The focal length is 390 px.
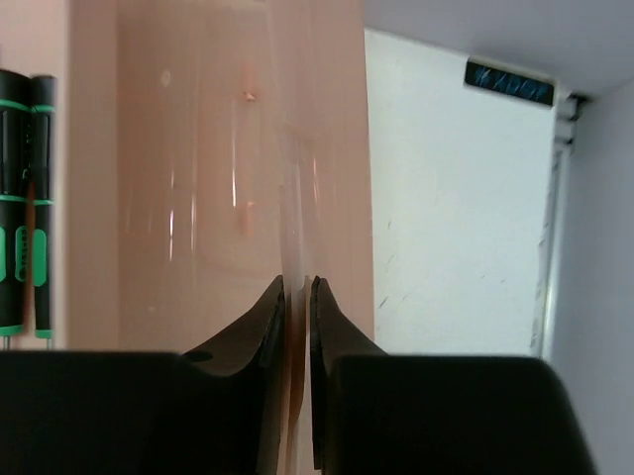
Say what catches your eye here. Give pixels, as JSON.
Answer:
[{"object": "thin translucent lid wall", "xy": [298, 178]}]

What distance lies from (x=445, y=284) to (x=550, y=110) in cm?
23.9

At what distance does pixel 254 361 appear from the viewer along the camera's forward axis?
0.233 feet

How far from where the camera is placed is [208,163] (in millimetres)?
305

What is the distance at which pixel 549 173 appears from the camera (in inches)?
16.94

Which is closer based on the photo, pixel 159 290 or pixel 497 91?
pixel 159 290

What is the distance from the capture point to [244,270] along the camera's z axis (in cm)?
30.2

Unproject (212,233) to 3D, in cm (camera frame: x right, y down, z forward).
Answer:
(-8.2, -0.8, 30.3)

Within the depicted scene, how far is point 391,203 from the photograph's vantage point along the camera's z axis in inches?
15.85

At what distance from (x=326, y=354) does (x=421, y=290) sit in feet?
1.107

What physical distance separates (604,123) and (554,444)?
1.763 feet

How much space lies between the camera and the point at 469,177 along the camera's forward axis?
416 mm

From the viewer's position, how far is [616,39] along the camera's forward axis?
37.5 centimetres

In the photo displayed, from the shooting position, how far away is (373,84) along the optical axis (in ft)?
1.363

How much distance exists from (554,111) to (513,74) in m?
0.063

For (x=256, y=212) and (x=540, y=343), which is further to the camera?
(x=540, y=343)

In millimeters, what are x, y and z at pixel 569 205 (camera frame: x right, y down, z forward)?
(293, -44, 447)
